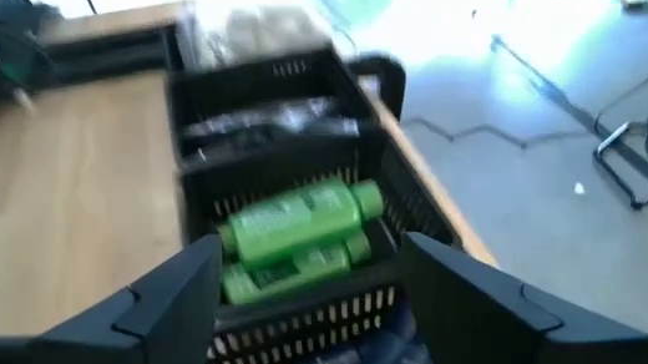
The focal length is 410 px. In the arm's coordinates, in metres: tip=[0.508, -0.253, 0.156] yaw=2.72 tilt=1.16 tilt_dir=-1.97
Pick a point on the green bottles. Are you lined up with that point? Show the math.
Green bottles: at (297, 234)
Where the gripper would land if it went straight down: below the picture
Error right in the picture: about -0.006 m
Error up in the picture: about 0.086 m
Picture right, in the arm's axes = (cos(yaw), sin(yaw)) = (cos(2.72), sin(2.72)) = (-0.912, 0.409)
Picture up, in the arm's axes = (-sin(yaw), cos(yaw)) = (-0.409, -0.912)
Move = error right * picture right + error up * picture up = -0.006 * (-0.912, 0.409) + 0.086 * (-0.409, -0.912) = (-0.030, -0.081) m
Goal = tip + move = (0.508, -0.253) + (-0.030, -0.081) = (0.478, -0.334) m
Length of the move = sqrt((-0.030)^2 + (-0.081)^2) = 0.086 m
Lined up (within 0.02 m)? 0.086 >= 0.02, so no
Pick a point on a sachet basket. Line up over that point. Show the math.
Sachet basket: at (358, 359)
Where the gripper would land if it went straight down: below the picture
Error right in the picture: about 0.023 m
Error up in the picture: about 0.020 m
Picture right, in the arm's axes = (cos(yaw), sin(yaw)) = (cos(2.72), sin(2.72)) = (-0.912, 0.409)
Picture up, in the arm's axes = (-sin(yaw), cos(yaw)) = (-0.409, -0.912)
Move = error right * picture right + error up * picture up = 0.023 * (-0.912, 0.409) + 0.020 * (-0.409, -0.912) = (-0.029, -0.009) m
Goal = tip + move = (0.508, -0.253) + (-0.029, -0.009) = (0.479, -0.262) m
Length of the move = sqrt((-0.029)^2 + (-0.009)^2) = 0.030 m
Lined up before the move (within 0.02 m)? 0.030 >= 0.02, so no
